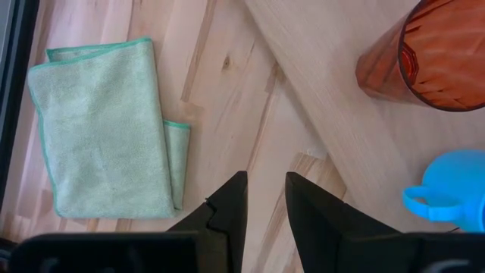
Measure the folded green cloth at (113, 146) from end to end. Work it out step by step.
Real size: about 24.8 cm
Opposite edges: (102, 45), (122, 217)
Apparent size = sqrt((122 - 102)^2 + (217 - 45)^2) = 173 px
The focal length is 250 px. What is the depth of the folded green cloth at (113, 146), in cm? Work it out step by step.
Depth = focal length * real size / apparent size = 250 * 24.8 / 173 = 35.8 cm
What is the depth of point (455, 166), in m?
0.25
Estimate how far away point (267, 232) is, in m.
0.36
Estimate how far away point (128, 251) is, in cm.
3.5
